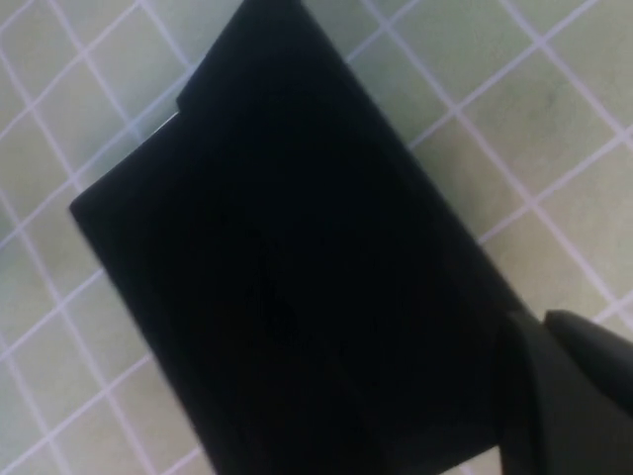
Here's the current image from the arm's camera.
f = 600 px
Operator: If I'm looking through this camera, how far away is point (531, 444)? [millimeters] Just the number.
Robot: 78
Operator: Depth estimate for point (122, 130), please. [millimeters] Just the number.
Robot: 295
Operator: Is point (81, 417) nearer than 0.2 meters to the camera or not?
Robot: no
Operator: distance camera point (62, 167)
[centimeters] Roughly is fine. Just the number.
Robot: 30
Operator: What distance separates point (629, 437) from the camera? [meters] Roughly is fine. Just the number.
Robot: 0.08
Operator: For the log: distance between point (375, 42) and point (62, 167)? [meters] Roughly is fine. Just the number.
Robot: 0.17
